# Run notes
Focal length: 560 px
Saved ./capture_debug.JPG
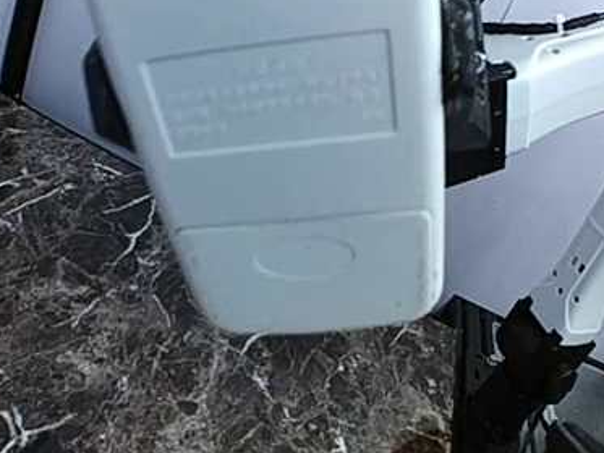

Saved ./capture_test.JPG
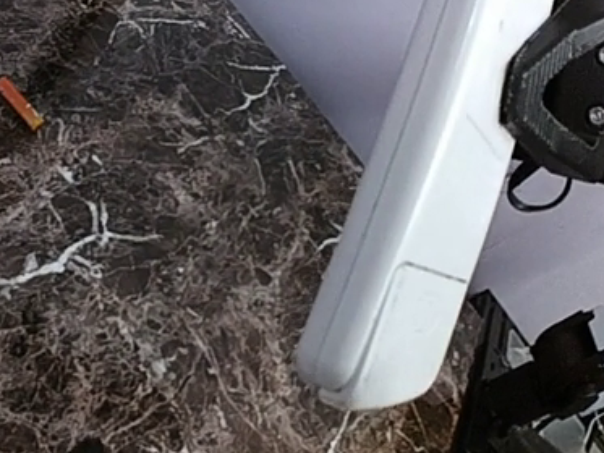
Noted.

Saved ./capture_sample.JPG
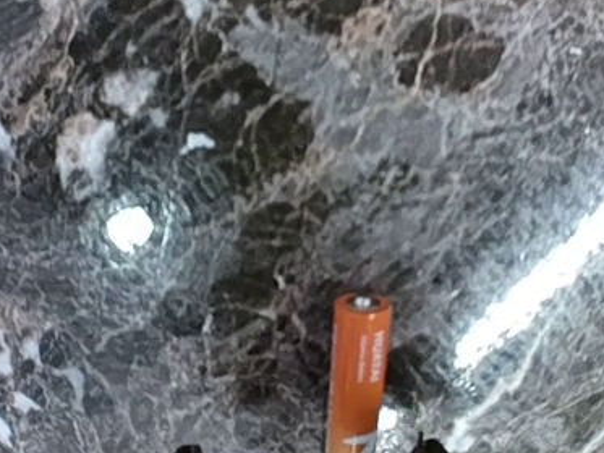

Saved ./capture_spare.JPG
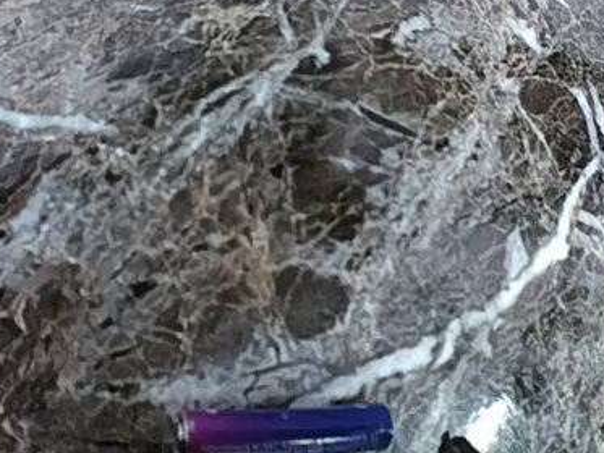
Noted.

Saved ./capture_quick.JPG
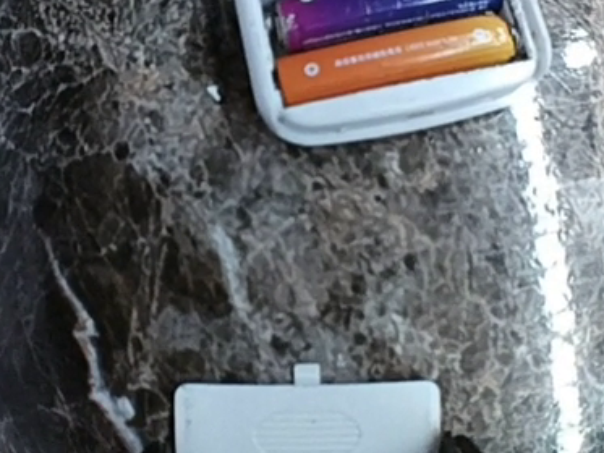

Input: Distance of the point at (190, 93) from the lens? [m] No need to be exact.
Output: roughly 0.10 metres
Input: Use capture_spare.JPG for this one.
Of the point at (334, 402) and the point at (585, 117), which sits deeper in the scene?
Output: the point at (585, 117)
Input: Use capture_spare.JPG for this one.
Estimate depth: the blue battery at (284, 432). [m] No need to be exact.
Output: roughly 0.10 metres
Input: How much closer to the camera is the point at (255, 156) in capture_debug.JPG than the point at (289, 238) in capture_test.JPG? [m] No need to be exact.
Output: 0.39 metres
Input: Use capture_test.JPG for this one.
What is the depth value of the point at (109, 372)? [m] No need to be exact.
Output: roughly 0.29 metres
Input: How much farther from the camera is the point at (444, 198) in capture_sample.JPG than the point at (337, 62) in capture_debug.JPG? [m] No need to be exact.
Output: 0.02 metres
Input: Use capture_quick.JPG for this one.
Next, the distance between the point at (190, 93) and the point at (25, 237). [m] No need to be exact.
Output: roughly 0.05 metres
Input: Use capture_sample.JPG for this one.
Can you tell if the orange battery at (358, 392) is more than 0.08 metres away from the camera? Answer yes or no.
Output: yes
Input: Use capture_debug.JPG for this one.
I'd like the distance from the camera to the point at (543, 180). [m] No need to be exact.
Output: roughly 0.66 metres
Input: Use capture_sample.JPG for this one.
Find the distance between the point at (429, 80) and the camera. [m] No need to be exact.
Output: roughly 0.09 metres
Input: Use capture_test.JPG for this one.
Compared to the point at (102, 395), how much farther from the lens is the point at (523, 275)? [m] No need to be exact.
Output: roughly 0.45 metres
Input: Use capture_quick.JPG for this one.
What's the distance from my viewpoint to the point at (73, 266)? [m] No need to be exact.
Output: roughly 0.10 metres
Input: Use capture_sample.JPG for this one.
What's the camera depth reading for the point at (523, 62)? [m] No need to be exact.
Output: roughly 0.09 metres
